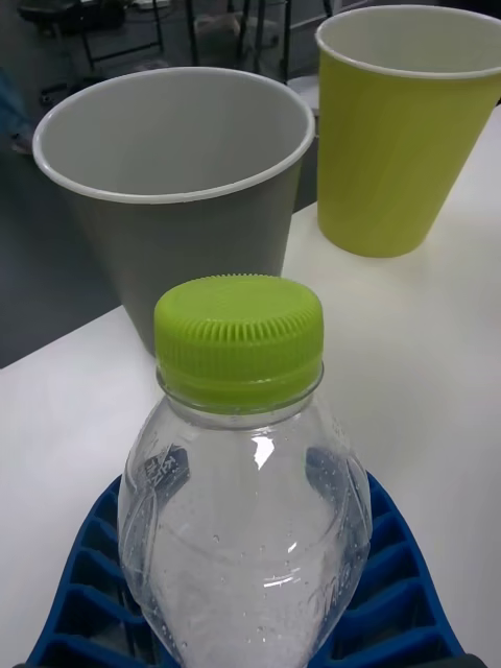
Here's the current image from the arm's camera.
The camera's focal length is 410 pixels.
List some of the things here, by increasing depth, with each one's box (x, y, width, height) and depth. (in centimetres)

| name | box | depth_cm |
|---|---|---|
| yellow-green cup | [316, 5, 185, 252] | 36.7 |
| gray cup | [33, 68, 281, 283] | 43.7 |

